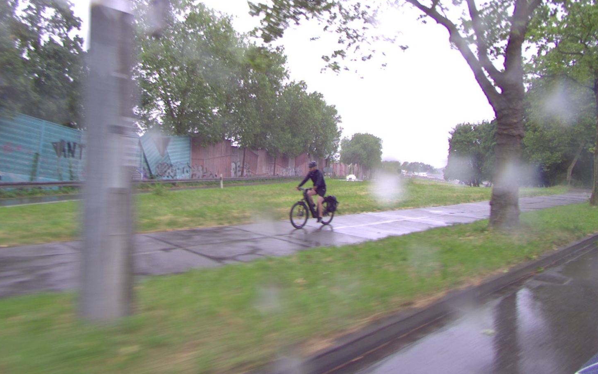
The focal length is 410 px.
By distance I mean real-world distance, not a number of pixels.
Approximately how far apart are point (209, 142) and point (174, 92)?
27.8 feet

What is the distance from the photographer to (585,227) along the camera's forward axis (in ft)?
35.6

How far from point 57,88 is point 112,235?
2686cm

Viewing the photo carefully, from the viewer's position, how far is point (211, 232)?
9.59 metres

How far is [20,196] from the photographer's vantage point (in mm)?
21171

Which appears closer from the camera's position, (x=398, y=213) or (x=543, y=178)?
(x=398, y=213)

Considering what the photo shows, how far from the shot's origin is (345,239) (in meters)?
9.77

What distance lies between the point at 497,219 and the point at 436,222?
10.6ft

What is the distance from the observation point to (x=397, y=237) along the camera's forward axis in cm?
982

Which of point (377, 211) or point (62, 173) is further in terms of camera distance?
point (62, 173)

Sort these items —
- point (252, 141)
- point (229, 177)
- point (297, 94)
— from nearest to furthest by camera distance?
point (229, 177) → point (252, 141) → point (297, 94)

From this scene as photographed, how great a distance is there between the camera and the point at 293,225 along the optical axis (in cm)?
1137

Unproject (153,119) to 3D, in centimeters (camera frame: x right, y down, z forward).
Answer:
(-1557, -693, 4217)

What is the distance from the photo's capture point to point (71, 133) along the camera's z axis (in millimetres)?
26108

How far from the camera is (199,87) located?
119 ft

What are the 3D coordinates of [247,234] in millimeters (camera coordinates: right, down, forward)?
(-1221, 1067, 9574)

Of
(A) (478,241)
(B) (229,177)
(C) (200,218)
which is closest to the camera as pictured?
(A) (478,241)

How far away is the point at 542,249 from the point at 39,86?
30.0 metres

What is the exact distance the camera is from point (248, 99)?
48.1 m

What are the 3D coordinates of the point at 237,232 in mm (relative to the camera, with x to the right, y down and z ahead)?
(-1508, 1049, 9792)

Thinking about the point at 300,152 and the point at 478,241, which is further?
the point at 300,152

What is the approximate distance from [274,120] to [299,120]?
9596 millimetres

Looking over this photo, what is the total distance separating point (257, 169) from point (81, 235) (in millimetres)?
48695
